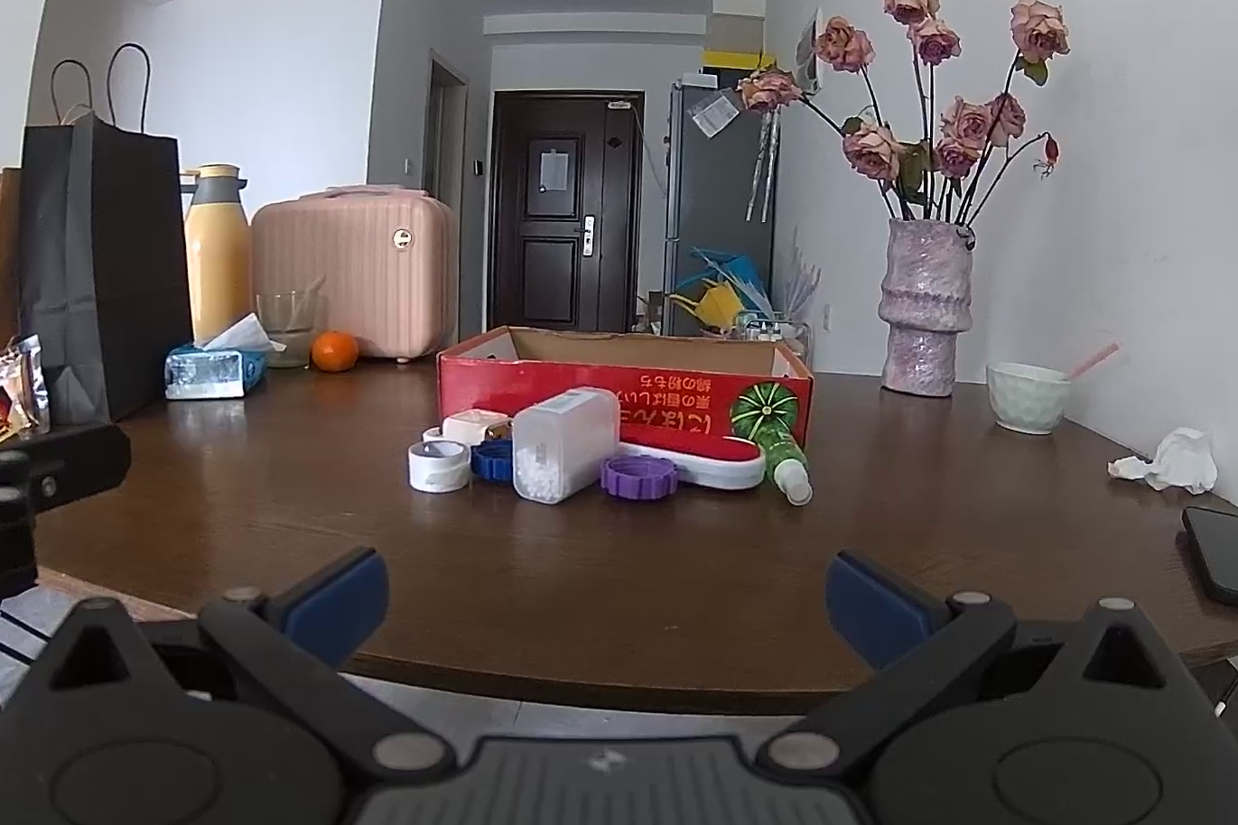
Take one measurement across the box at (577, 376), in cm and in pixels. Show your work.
Actual span ≈ 32.3 cm
Edges: (438, 367), (810, 393)
Apparent span = √((810 - 438)² + (393 - 367)²) = 373 px
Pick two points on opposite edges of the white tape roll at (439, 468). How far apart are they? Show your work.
Actual span ≈ 4.4 cm
Edges: (408, 467), (470, 467)
Apparent span = 470 - 408 = 62 px
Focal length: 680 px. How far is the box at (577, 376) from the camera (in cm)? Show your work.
Depth = focal length · actual span / apparent span = 680 · 32.3 / 373 = 58.9 cm
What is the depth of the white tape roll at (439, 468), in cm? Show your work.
Depth = focal length · actual span / apparent span = 680 · 4.4 / 62 = 48.3 cm
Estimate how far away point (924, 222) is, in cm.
80.6
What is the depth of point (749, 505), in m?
0.457
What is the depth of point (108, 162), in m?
0.535
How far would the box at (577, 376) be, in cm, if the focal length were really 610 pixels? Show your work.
Depth = focal length · actual span / apparent span = 610 · 32.3 / 373 = 52.8 cm
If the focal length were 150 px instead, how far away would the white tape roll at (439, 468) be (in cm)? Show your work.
Depth = focal length · actual span / apparent span = 150 · 4.4 / 62 = 10.6 cm
